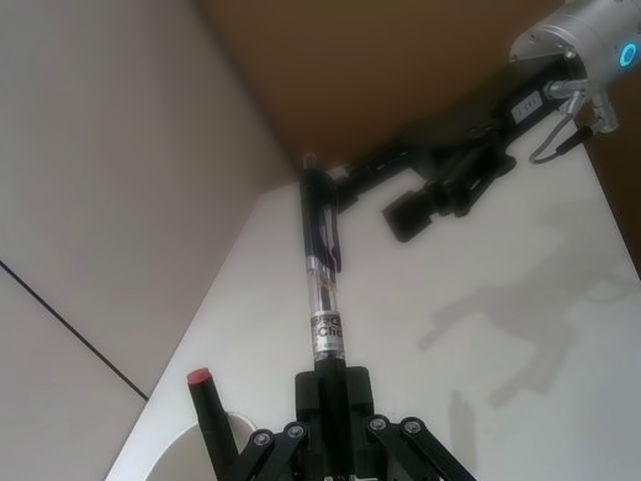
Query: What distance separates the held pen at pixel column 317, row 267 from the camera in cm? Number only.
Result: 19
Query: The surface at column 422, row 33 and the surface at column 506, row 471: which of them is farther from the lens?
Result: surface at column 422, row 33
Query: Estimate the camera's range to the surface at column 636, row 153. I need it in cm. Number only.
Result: 73
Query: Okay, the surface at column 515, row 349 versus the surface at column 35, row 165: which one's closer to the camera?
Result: surface at column 515, row 349
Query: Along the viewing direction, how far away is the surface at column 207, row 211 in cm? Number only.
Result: 71
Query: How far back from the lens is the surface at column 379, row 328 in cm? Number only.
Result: 49
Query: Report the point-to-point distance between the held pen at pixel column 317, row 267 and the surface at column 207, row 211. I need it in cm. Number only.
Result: 55
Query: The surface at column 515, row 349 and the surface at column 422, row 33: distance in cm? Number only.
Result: 47
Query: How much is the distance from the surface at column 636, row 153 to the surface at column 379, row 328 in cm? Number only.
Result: 53
